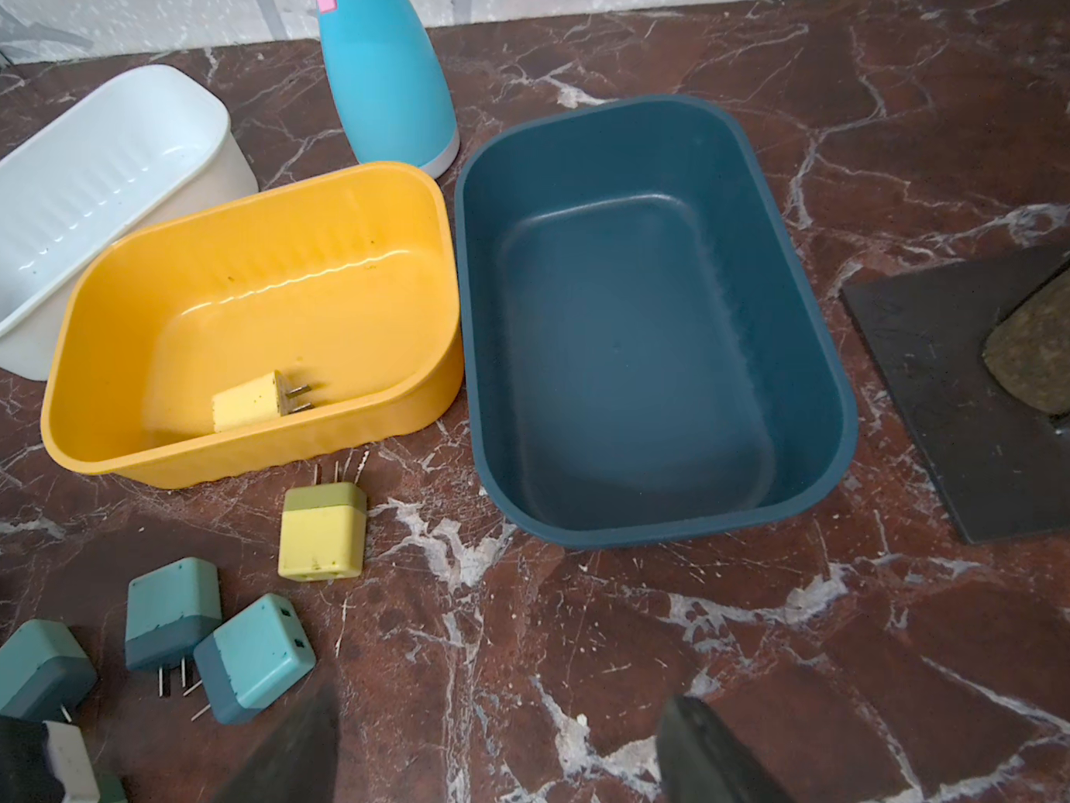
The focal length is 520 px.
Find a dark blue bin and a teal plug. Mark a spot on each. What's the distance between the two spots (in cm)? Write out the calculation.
Dark blue bin: at (664, 417), depth ≈ 29.5 cm
Teal plug: at (39, 675), depth ≈ 27.4 cm
Gap across the image ≈ 35.8 cm
Depth gap = 29.5 - 27.4 = 2.1 cm
Total distance = sqrt(gap across the image^2 + depth gap^2) = sqrt(35.8^2 + 2.1^2) = 35.9 cm
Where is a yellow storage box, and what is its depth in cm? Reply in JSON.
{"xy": [303, 284], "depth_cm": 38.3}
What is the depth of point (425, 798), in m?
0.245
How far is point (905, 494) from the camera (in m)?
0.262
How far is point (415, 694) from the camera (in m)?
0.264
